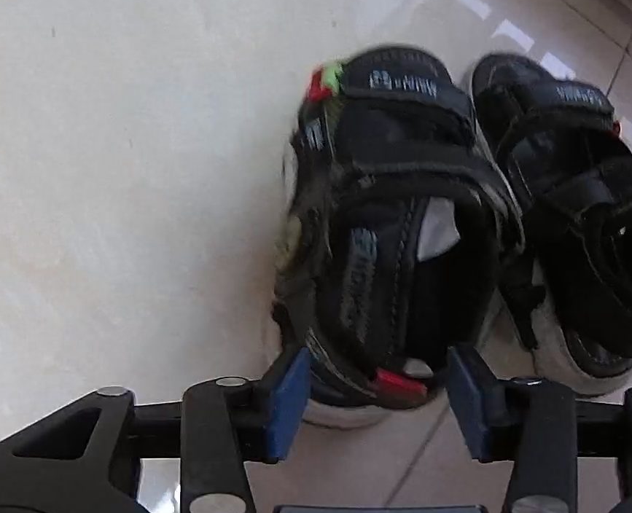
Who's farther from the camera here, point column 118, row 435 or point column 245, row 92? point column 245, row 92
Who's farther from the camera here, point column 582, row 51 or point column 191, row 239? point column 582, row 51
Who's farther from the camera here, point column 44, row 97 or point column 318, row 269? point column 44, row 97
